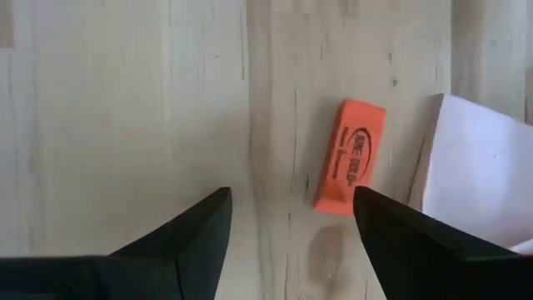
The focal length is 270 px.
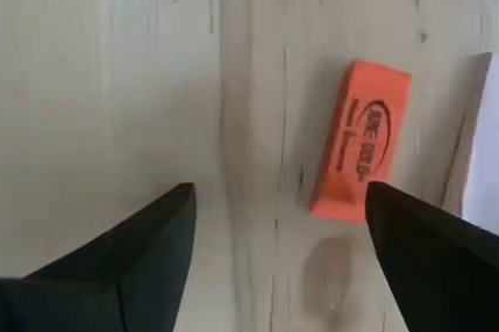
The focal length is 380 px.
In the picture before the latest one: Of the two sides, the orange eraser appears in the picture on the right.
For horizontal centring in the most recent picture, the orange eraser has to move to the left.
